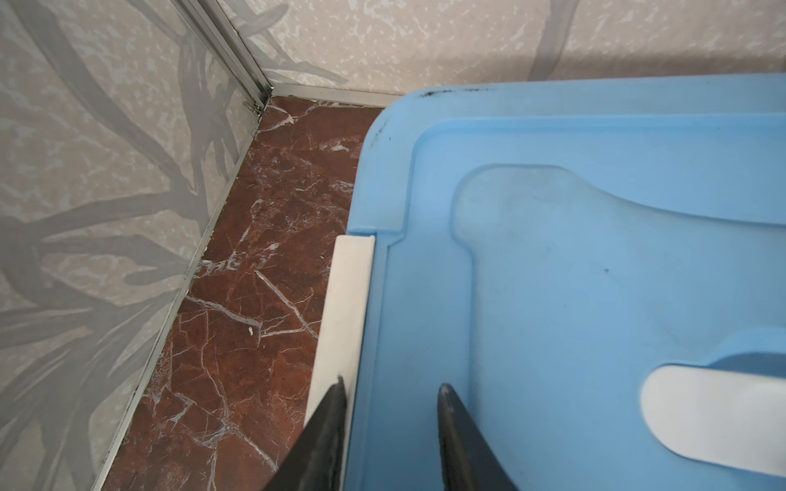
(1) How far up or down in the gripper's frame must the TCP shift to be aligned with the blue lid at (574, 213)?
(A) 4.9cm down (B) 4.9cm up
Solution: B
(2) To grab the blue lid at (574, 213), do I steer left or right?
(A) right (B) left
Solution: A
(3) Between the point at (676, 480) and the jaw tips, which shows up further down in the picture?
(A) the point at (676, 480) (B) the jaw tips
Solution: A
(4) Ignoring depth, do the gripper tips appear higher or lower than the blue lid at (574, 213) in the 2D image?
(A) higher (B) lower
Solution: B
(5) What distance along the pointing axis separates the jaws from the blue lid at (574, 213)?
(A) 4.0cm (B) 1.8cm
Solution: A
